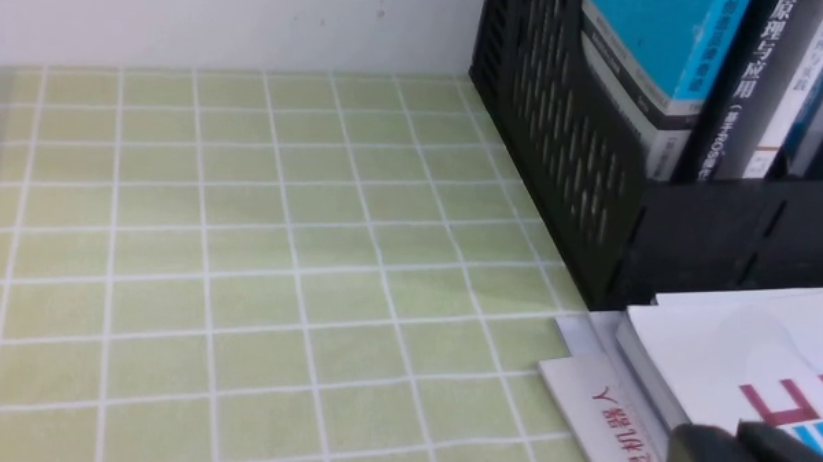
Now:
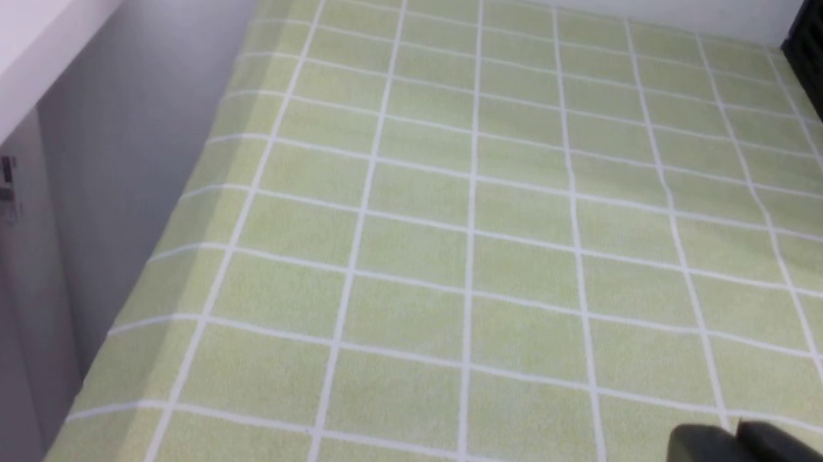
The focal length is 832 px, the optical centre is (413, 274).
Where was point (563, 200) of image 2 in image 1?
[288, 279]
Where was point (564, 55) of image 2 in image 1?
[278, 124]
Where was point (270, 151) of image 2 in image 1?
[8, 296]
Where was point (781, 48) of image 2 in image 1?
[468, 74]
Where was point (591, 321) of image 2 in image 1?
[321, 392]
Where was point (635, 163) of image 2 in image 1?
[349, 225]
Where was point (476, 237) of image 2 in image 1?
[215, 337]
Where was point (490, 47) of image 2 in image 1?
[208, 129]
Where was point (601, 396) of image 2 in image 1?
[333, 461]
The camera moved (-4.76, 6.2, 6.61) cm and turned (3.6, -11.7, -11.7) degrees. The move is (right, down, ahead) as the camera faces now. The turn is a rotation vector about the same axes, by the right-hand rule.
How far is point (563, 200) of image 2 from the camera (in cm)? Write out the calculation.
Match in image 1: (288, 279)
Lens distortion: small
With the camera's turn undone = (288, 279) rotated by (-3.6, 11.7, 11.7) degrees = (454, 323)
Shift in y = 323 - 200 = 123 px
Pixels from centre = 323 - 274 = 49 px
Depth = (focal length * move down - pixels from centre * move ahead) / shift = (832 * 6.2 - 49 * 6.61) / 123 = (5158.4 - 323.89) / 123 = 4834.51 / 123 = 39.3 cm
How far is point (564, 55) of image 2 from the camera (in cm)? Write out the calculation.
Match in image 1: (278, 124)
Lens distortion: small
With the camera's turn undone = (278, 124) rotated by (-3.6, 11.7, 11.7) degrees = (476, 172)
Shift in y = 172 - 55 = 117 px
Pixels from centre = 172 - 274 = -102 px
Depth = (focal length * move down - pixels from centre * move ahead) / shift = (832 * 6.2 - (-102) * 6.61) / 117 = (5158.4 - (-674.22)) / 117 = 5832.62 / 117 = 49.9 cm
